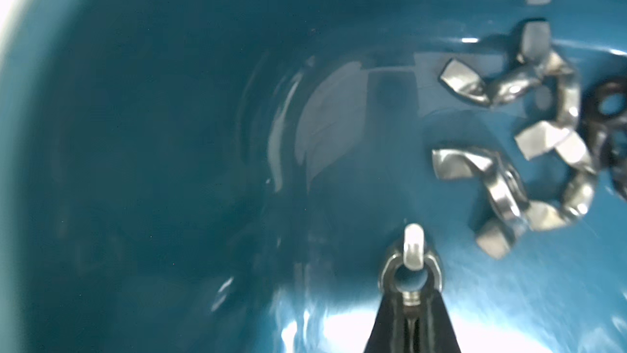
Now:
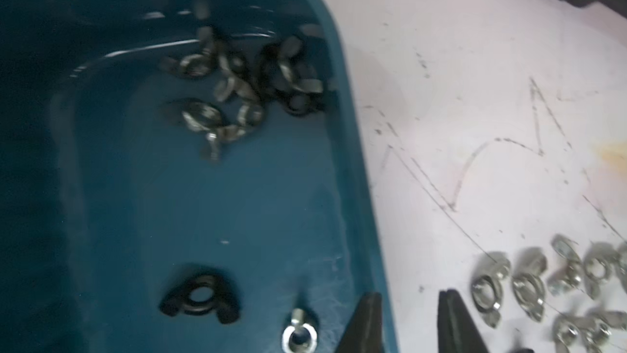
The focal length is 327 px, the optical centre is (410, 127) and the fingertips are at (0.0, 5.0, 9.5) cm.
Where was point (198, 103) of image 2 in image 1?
[492, 154]
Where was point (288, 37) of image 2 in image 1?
out of view
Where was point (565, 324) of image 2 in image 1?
out of view
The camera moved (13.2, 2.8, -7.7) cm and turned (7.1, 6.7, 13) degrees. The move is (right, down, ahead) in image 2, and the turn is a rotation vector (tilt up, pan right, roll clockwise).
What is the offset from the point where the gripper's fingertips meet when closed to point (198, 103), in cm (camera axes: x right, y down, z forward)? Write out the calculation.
In image 1: (492, 154)
Lens distortion: small
Corrected for the turn = (492, 154) rotated by (-7.1, -6.7, -13) degrees = (462, 179)
Parallax in x = 462 - 198 = 264 px
Pixels from centre = 462 - 410 = 52 px
Depth = (focal length · move right - pixels from centre · move ahead) / parallax = (327 · 13.2 - 52 · (-7.7)) / 264 = (4316.4 - (-400.4)) / 264 = 4716.8 / 264 = 17.9 cm
Right of the camera = (x - centre x) · depth / focal length = (198 - 410) · 17.9 / 327 = -11.6 cm
Down from the camera = (y - centre y) · depth / focal length = (103 - 127) · 17.9 / 327 = -1.3 cm
From the fingertips = (right, down, depth) - fingertips = (-11.6, -1.3, 17.9) - (0.0, 5.0, 9.5) = (-11.6, -6.3, 8.4) cm
Between the fingers? no
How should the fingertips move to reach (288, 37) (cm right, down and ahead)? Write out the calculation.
In image 1: out of view, so can't triangulate
Depth by eye ≈ 18.7 cm
Right of the camera ≈ -7.0 cm
Down from the camera ≈ -4.8 cm
From the fingertips = (right, down, depth) - fingertips = (-7.0, -4.8, 18.7) - (0.0, 5.0, 9.5) = (-7.0, -9.8, 9.2) cm
Between the fingers? no
